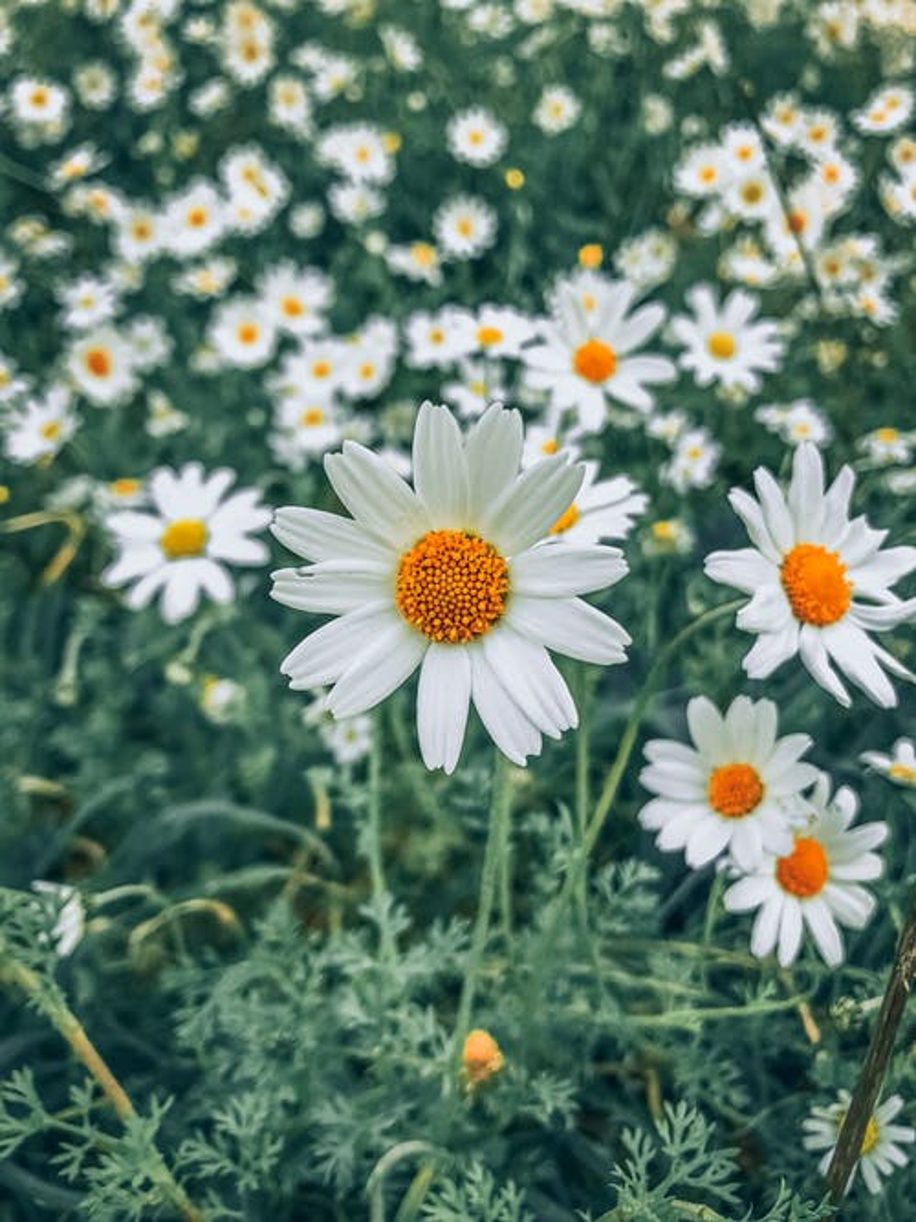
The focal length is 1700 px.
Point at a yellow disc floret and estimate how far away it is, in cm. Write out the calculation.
Pixel: (451, 587)
Opposite edges: (396, 589), (508, 583)
Apparent size = sqrt((508 - 396)**2 + (589 - 583)**2) = 112 px
True size ~ 1.3 cm
Distance = focal length * true size / apparent size = 1700 * 1.3 / 112 = 19.7 cm
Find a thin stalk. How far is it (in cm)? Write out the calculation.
Pixel: (612, 790)
Opposite edges: (528, 1010), (722, 603)
Apparent size = sqrt((722 - 528)**2 + (1010 - 603)**2) = 451 px
True size ~ 5.8 cm
Distance = focal length * true size / apparent size = 1700 * 5.8 / 451 = 21.9 cm
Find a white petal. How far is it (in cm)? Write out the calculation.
Pixel: (442, 704)
Opposite edges: (438, 766), (447, 645)
Apparent size = sqrt((447 - 438)**2 + (766 - 645)**2) = 121 px
True size ~ 1.4 cm
Distance = focal length * true size / apparent size = 1700 * 1.4 / 121 = 19.7 cm
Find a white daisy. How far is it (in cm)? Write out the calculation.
Pixel: (449, 587)
Opposite edges: (332, 455), (570, 726)
Apparent size = sqrt((570 - 332)**2 + (726 - 455)**2) = 361 px
True size ~ 4.1 cm
Distance = focal length * true size / apparent size = 1700 * 4.1 / 361 = 19.3 cm
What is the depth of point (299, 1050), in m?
0.243
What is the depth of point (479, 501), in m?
0.194
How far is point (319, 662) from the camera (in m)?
0.193
